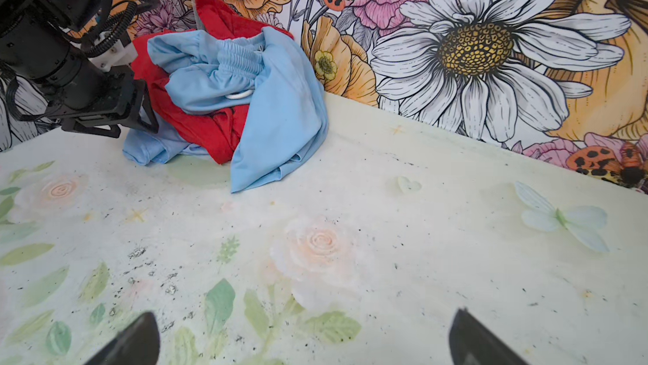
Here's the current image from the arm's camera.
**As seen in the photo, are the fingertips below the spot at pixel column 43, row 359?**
no

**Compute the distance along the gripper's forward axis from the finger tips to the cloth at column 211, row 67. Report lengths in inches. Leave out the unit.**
15.8

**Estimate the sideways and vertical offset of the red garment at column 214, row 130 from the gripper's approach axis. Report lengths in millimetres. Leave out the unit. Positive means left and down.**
129, 75

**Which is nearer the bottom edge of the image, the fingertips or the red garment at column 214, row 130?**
the fingertips

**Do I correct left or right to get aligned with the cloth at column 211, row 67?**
left

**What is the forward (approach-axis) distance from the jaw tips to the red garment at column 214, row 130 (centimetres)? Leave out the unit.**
34.7

